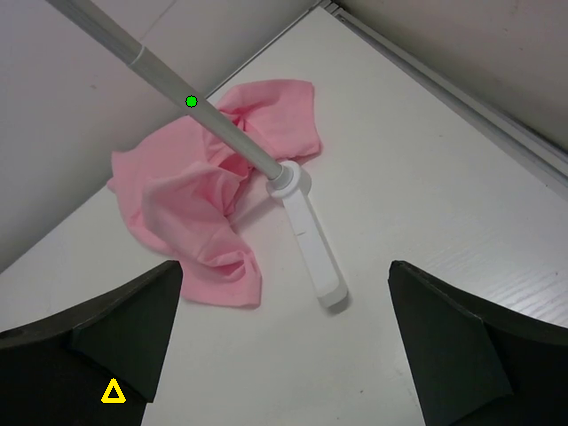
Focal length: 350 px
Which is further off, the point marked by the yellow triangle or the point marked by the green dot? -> point marked by the green dot
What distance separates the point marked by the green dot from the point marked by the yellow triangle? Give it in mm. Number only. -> 291
